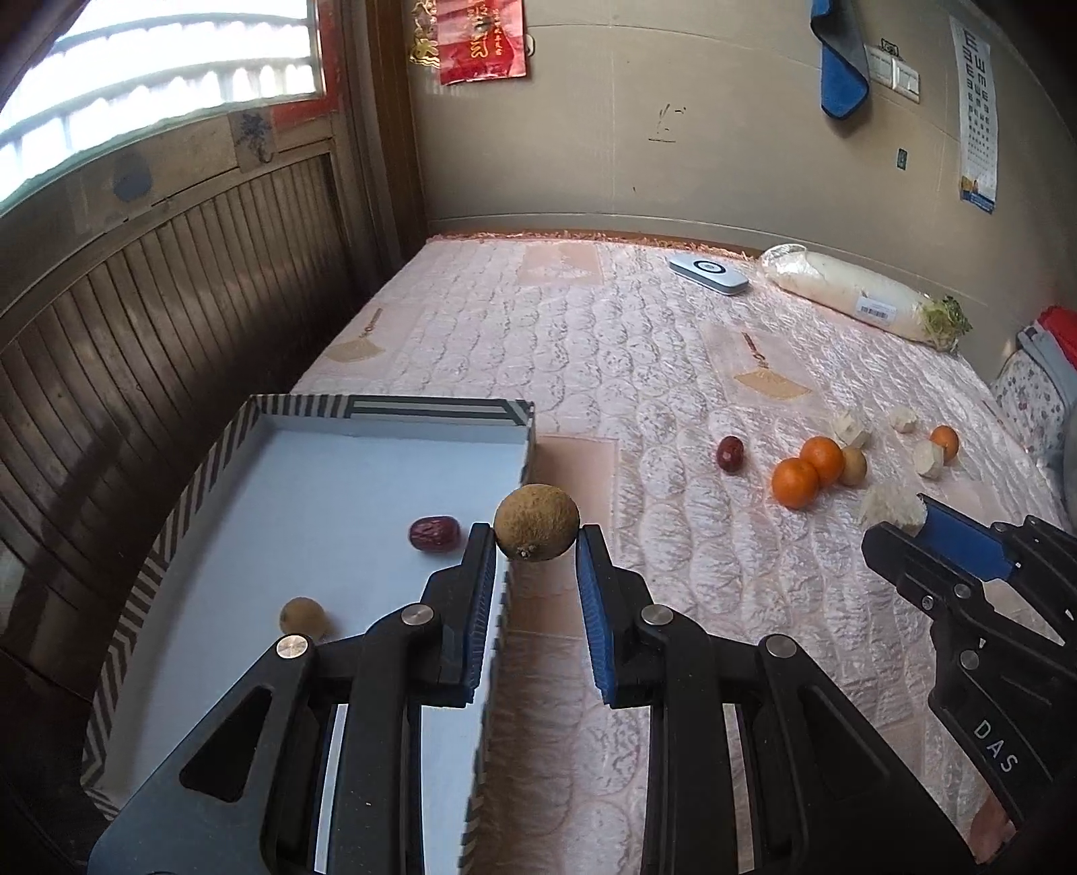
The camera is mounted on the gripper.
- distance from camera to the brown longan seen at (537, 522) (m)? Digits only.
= 0.115
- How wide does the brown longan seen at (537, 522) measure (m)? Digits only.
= 0.025
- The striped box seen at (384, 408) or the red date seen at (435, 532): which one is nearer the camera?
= red date
